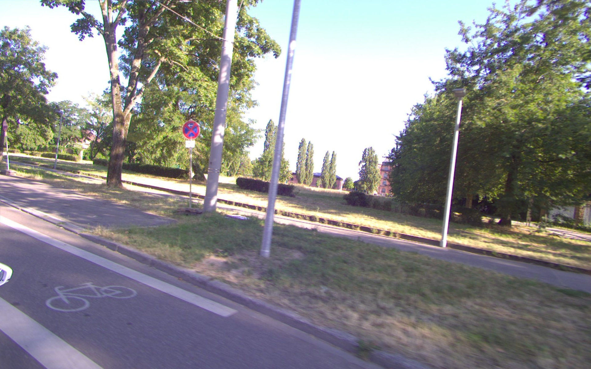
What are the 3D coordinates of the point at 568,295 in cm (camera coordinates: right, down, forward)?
(480, 175, 537)

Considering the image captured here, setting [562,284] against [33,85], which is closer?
[562,284]

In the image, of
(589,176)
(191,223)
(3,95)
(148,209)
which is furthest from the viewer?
(3,95)

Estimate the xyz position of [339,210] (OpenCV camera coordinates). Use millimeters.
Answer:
(2167, 870, 15251)

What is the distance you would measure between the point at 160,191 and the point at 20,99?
53.0 ft

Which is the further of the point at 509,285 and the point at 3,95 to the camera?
the point at 3,95

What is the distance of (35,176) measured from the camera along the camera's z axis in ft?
55.2

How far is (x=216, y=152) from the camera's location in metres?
10.2

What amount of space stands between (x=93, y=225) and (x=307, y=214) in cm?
733

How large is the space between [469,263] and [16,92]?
32124mm

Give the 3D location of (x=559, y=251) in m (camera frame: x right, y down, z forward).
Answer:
(8.55, 1.85, 9.88)

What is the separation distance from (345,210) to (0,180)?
17185mm

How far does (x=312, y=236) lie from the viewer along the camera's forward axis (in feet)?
26.9

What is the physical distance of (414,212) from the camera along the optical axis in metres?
16.7

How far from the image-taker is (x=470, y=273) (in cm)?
605

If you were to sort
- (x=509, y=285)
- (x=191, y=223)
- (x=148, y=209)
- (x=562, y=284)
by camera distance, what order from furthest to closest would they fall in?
(x=148, y=209), (x=191, y=223), (x=562, y=284), (x=509, y=285)

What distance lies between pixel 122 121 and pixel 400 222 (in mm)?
13582

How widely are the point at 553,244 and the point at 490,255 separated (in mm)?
5292

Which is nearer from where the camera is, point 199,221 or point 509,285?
point 509,285

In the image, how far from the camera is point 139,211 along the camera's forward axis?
33.8 ft

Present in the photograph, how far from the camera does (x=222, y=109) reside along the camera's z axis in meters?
10.3

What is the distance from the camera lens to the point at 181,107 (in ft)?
79.1

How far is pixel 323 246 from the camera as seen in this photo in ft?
23.2
